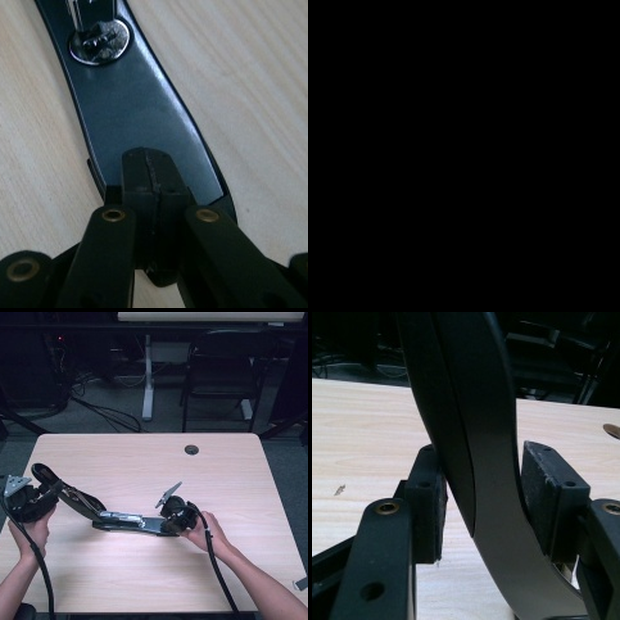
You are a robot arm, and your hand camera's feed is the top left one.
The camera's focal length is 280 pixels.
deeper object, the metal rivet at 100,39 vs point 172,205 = metal rivet at 100,39
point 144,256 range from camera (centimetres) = 8
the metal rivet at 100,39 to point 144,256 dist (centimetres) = 9
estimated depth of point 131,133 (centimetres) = 10
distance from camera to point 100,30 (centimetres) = 12
